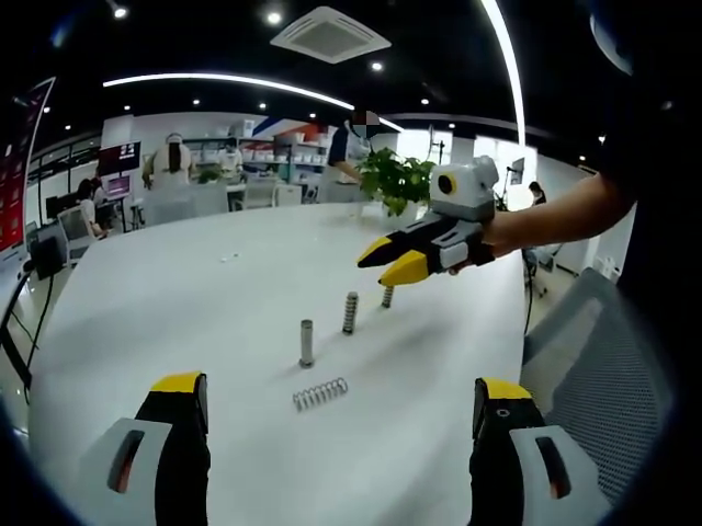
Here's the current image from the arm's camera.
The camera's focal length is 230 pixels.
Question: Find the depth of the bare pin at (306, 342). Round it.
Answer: It's roughly 0.22 metres from the lens.

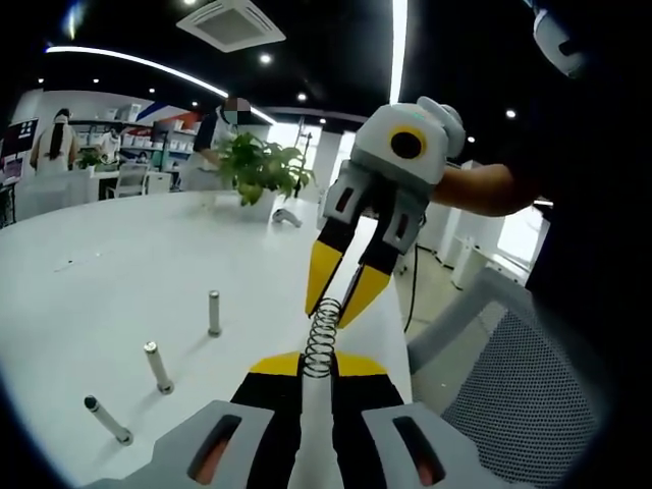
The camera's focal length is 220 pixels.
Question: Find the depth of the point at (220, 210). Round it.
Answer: It's roughly 0.83 metres from the lens.

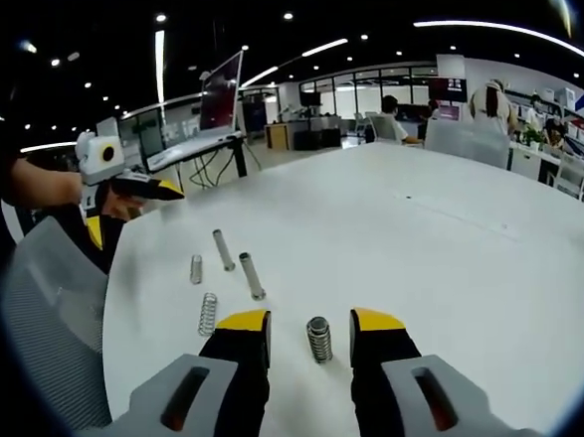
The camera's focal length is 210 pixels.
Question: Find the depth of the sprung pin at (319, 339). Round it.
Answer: It's roughly 0.12 metres from the lens.

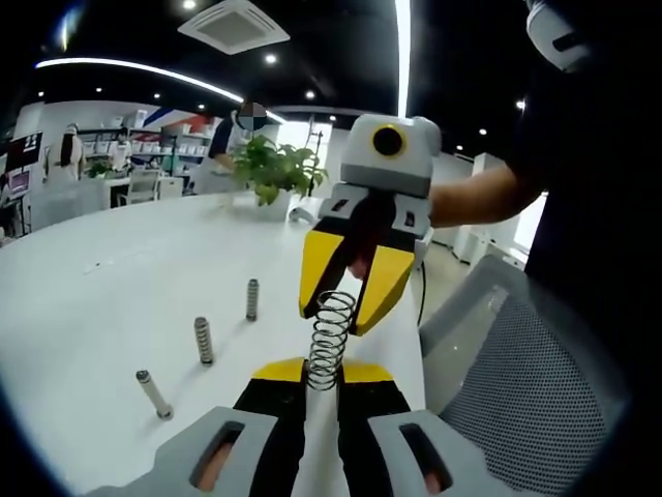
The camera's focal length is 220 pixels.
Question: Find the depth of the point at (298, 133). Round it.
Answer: It's roughly 4.66 metres from the lens.

